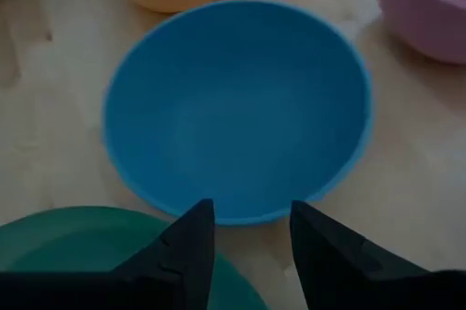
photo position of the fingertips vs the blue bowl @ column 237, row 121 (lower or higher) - Lower
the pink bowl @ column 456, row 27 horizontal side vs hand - Right
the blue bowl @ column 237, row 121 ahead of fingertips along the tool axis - 124 millimetres
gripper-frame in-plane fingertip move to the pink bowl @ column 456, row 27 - Right 136 millimetres, up 70 millimetres
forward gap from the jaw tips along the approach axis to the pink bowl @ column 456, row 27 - 108 millimetres
